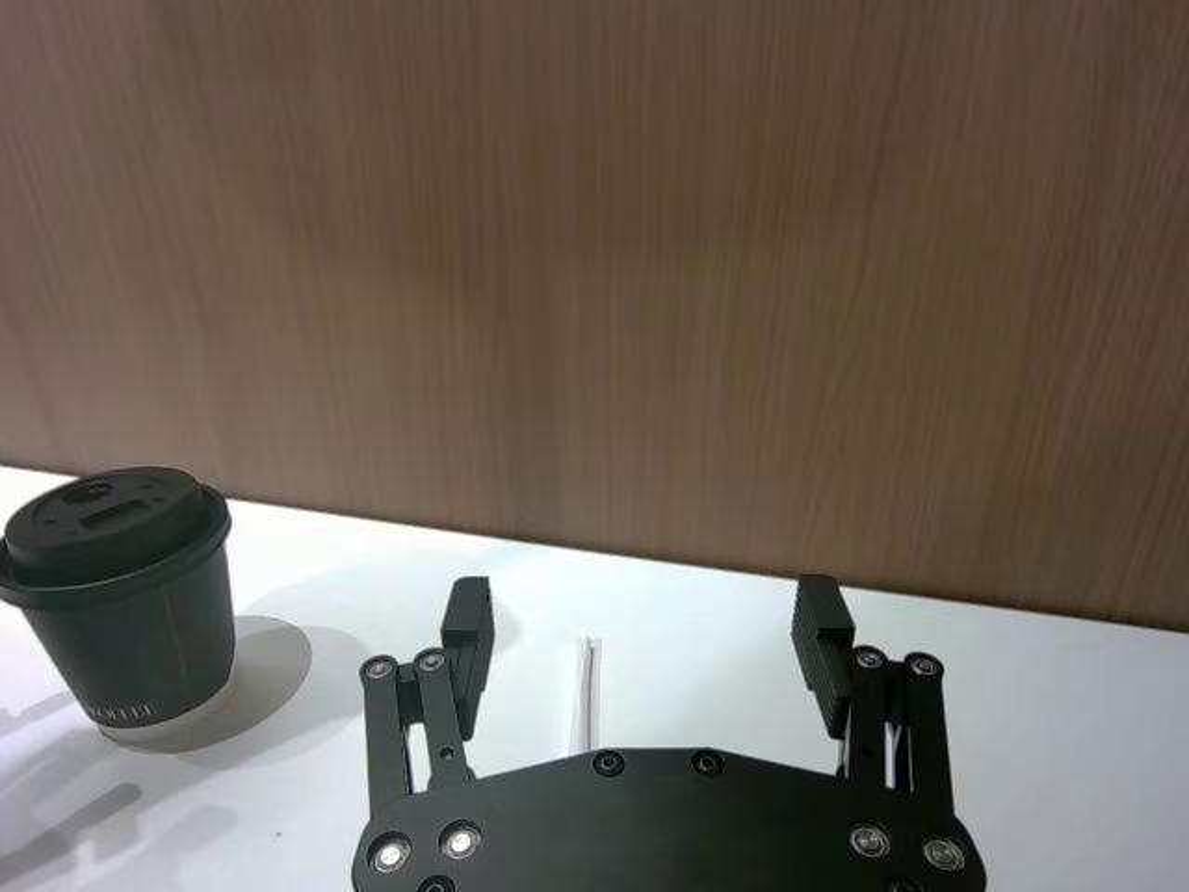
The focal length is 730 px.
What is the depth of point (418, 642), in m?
0.389
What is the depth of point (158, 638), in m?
0.301
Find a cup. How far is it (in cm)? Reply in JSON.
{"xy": [114, 558], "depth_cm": 28.1}
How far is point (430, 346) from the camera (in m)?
0.437
